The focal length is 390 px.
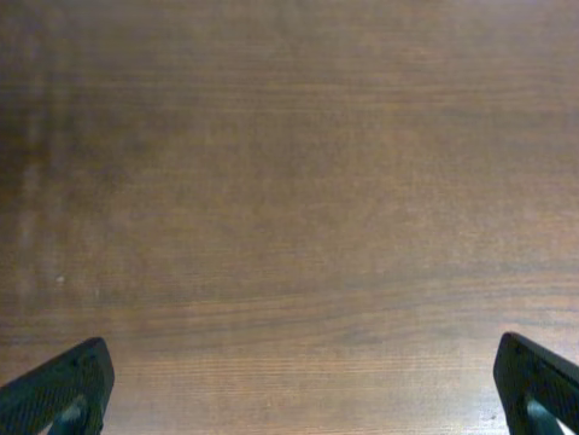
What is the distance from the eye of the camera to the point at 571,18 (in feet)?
1.004

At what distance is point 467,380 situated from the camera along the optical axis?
259 millimetres

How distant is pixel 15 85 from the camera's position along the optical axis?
0.304 m

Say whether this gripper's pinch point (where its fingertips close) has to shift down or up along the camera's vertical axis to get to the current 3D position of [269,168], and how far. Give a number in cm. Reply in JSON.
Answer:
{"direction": "up", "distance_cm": 7.0}

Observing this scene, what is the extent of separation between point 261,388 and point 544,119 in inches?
11.35

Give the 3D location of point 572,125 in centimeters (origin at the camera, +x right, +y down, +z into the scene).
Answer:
(21.8, -7.1, 29.0)

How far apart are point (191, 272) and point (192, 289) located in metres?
0.012

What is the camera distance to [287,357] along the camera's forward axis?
265 millimetres

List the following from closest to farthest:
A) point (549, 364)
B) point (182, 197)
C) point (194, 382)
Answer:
point (549, 364) → point (194, 382) → point (182, 197)

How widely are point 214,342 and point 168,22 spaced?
0.246 metres

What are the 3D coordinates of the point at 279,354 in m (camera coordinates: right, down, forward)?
(-0.007, 0.093, 0.265)

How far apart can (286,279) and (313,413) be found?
9.0 centimetres

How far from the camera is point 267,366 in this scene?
26.4 centimetres

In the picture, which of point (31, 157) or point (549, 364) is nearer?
point (549, 364)

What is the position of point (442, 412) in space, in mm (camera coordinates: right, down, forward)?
(102, 131, 256)

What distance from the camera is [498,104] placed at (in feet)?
0.965

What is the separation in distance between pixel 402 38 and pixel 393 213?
14.1cm

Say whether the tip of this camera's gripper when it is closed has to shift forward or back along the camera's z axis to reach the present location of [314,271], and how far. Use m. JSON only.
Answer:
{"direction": "forward", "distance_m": 0.179}

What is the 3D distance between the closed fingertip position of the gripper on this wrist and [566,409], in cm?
5.4

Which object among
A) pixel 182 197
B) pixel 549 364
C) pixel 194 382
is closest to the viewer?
pixel 549 364

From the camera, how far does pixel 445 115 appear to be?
0.293 meters

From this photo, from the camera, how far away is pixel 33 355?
0.268m

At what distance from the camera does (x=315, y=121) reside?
29.4 cm

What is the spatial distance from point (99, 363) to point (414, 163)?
9.80 inches

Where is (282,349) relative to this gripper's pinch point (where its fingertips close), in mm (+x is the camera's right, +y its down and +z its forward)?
(-7, 56, 170)

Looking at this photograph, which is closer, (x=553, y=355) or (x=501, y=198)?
(x=553, y=355)

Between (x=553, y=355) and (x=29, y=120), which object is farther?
(x=29, y=120)
